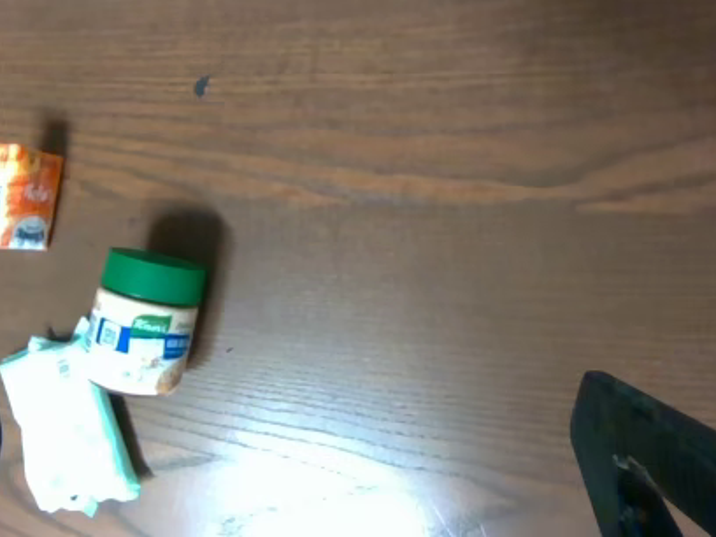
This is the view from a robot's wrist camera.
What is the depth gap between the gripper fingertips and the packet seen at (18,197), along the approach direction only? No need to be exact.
30 cm

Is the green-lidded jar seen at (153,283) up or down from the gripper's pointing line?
down

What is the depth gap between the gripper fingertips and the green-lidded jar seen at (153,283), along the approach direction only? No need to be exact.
23 cm

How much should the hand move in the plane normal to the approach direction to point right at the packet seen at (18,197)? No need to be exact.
19 cm to the left / 8 cm down

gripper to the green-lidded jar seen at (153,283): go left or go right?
left

